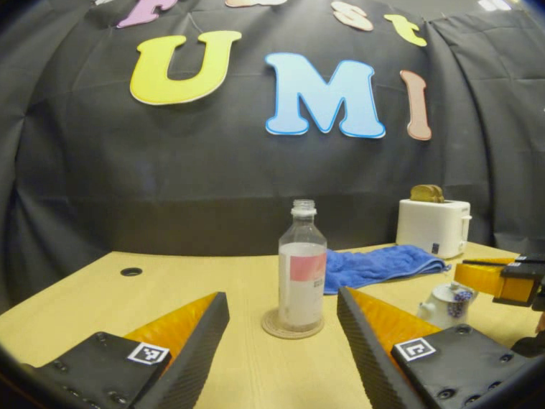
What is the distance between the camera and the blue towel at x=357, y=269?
Depth: 47.4 cm.

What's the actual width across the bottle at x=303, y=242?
Best guess: 6.0 cm.

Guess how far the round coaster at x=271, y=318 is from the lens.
Around 32.8 cm.

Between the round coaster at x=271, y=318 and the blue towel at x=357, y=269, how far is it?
Best guess: 24.7 cm.

